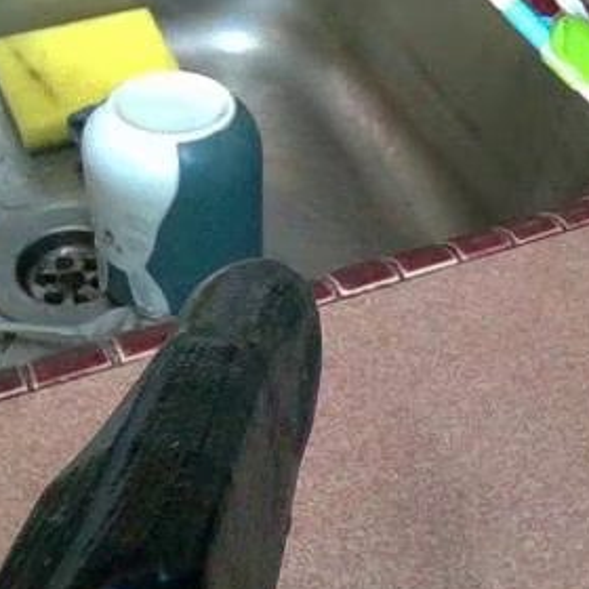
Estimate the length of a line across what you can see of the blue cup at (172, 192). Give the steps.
Real size ≈ 7.7 cm
Endpoints: (88, 207), (262, 178)
Apparent size = √((262 − 88)² + (207 − 178)²) = 176 px
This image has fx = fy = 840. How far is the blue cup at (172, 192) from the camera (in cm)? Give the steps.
Depth = focal length × real size ÷ apparent size = 840 × 7.7 ÷ 176 = 36.8 cm
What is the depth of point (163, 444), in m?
0.066
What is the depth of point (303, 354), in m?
0.098
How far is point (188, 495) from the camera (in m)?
0.062
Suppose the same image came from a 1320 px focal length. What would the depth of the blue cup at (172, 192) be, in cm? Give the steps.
Depth = focal length × real size ÷ apparent size = 1320 × 7.7 ÷ 176 = 57.8 cm
